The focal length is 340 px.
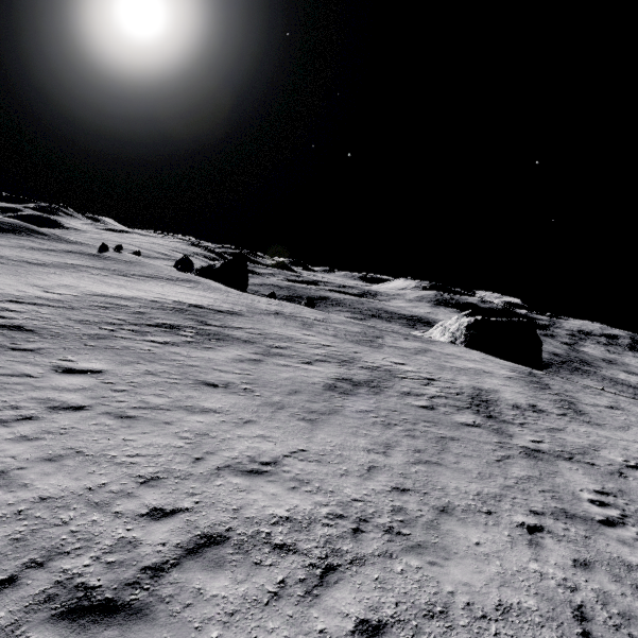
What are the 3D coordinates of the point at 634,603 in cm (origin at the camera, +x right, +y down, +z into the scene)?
(631, 572, 688)

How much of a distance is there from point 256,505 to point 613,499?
11842mm

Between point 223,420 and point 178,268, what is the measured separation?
57.8m

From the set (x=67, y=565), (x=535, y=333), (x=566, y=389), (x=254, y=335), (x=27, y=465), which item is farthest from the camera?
(x=535, y=333)

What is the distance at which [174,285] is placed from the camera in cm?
4134

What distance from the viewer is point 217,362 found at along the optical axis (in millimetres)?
16491

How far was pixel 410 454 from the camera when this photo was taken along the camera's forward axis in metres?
11.3

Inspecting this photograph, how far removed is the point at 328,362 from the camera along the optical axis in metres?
21.2

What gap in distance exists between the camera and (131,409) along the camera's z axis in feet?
33.4

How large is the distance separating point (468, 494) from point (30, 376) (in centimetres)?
1401

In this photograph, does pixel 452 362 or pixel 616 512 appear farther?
pixel 452 362

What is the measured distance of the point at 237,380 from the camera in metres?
14.7

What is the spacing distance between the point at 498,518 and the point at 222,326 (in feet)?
66.5

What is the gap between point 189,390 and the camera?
1256cm

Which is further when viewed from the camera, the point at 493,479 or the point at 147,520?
the point at 493,479

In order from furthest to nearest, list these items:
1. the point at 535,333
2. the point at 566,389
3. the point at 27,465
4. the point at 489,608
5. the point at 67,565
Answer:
the point at 535,333 > the point at 566,389 > the point at 27,465 > the point at 489,608 > the point at 67,565

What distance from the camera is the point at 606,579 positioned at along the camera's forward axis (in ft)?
24.3

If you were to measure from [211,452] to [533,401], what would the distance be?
70.4 feet

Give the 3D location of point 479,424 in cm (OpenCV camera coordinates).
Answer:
(749, 496, 1600)

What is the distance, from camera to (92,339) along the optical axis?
1582 cm

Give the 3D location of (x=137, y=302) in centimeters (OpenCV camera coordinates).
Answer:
(-1434, -127, 2655)

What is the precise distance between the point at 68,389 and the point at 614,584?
1497cm

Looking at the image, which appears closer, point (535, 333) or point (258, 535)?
point (258, 535)
